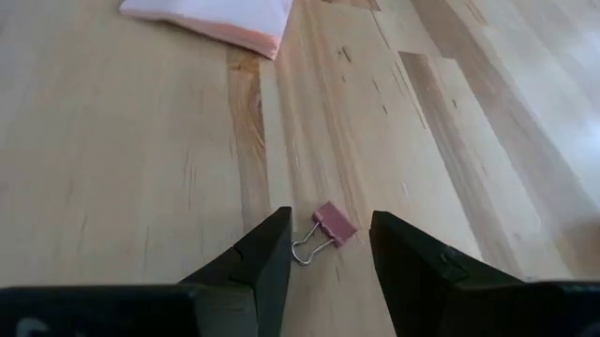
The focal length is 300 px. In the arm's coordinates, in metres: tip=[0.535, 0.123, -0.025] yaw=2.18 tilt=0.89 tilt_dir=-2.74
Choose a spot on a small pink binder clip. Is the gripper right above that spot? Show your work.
Small pink binder clip: pixel (324, 230)
Spot straight below the gripper: (320, 234)
Error right in the picture ≈ 0.003 m
Error up in the picture ≈ 0.002 m
Picture right, in the arm's axes = (cos(yaw), sin(yaw)) = (cos(2.18), sin(2.18)) = (-0.572, 0.820)
Picture up, in the arm's axes = (-sin(yaw), cos(yaw)) = (-0.820, -0.572)
Move = error right × picture right + error up × picture up = 0.003 × (-0.572, 0.820) + 0.002 × (-0.820, -0.572) = (-0.003, 0.001) m
Target = tip + move = (0.535, 0.123) + (-0.003, 0.001) = (0.532, 0.124) m
Length of the move = √((-0.003)² + 0.001²) = 0.003 m
Lined up (within 0.02 m)? 0.003 < 0.02, so yes
